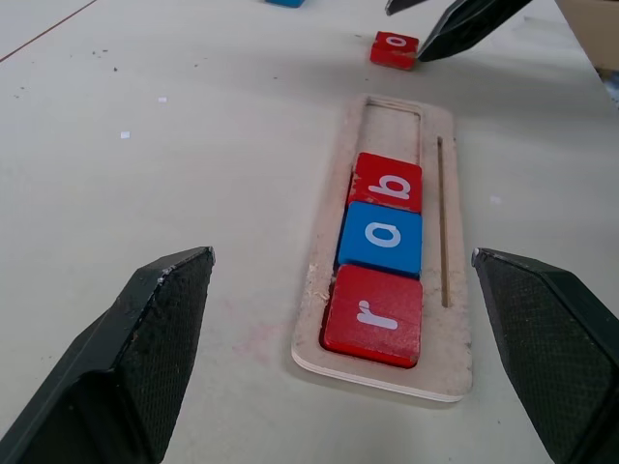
**Question:** Find the distance between point (345, 77) and the camera. [centimeters]
**Answer:** 25.3

**Question:** Can you tell how far point (568, 368) is from the camera (centimeters)?
**Answer:** 6.6

**Question:** How far back from the lens is point (293, 146) (centimeters)?
**Answer:** 20.2

**Question:** Let me know the depth of point (499, 161). [centimeters]
**Answer:** 20.7

**Question:** Range to point (219, 399) (centimeters)?
**Answer:** 11.9

**Question:** what is distance of point (222, 447) to the camera
[centimeters]
**Answer:** 11.1

